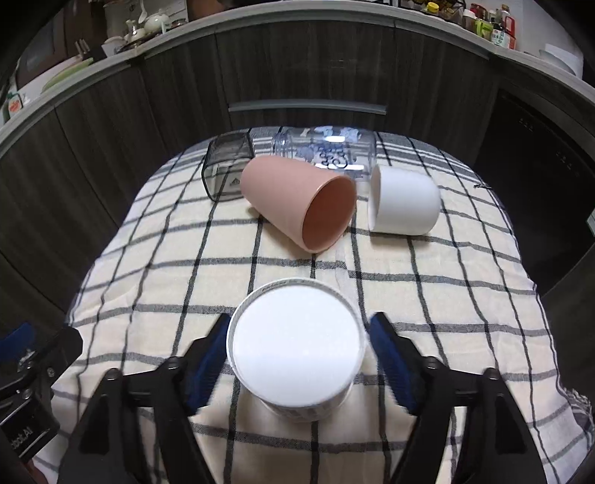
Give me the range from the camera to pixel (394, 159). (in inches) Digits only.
13.0
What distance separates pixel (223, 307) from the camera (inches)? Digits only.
7.3
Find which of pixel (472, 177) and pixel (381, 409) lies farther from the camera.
pixel (472, 177)
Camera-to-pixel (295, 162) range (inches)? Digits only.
8.2
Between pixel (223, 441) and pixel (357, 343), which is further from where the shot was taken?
pixel (223, 441)
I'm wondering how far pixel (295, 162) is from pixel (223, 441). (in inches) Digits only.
9.5
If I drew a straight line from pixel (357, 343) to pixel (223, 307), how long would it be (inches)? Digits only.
5.5
